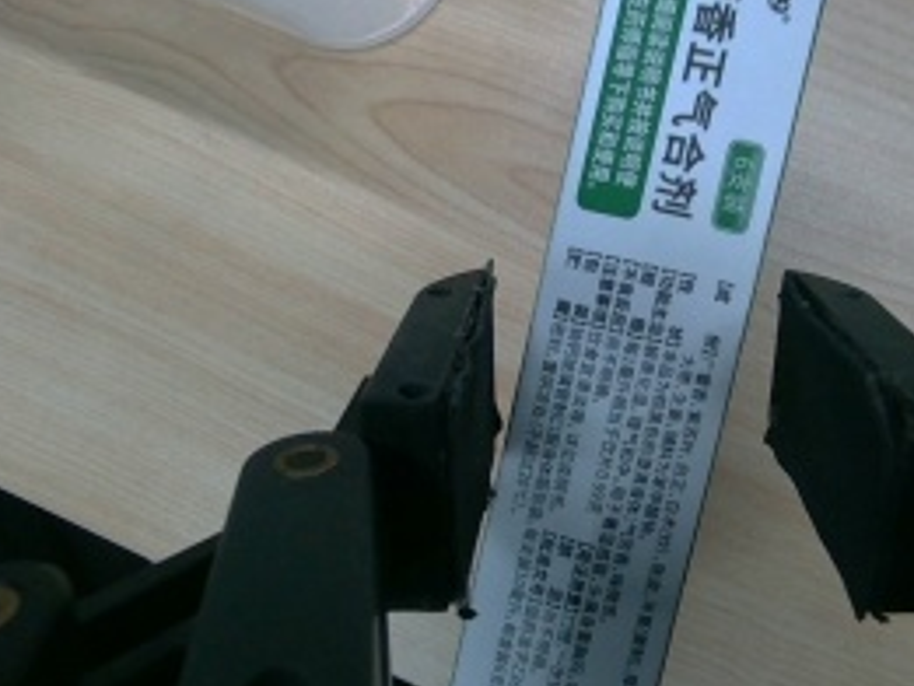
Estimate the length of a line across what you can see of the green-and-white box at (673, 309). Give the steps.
Physical size ≈ 2.7 cm
Endpoints: (544, 278), (745, 326)
Apparent size = √((745 − 544)² + (326 − 278)²) = 207 px
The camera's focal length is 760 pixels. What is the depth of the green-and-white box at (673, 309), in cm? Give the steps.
Distance = focal length × physical size ÷ apparent size = 760 × 2.7 ÷ 207 = 9.9 cm
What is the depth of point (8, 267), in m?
0.202
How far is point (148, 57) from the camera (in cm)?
19.8
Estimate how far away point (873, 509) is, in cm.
7.5
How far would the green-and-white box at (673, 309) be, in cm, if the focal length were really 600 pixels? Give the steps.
Distance = focal length × physical size ÷ apparent size = 600 × 2.7 ÷ 207 = 7.8 cm
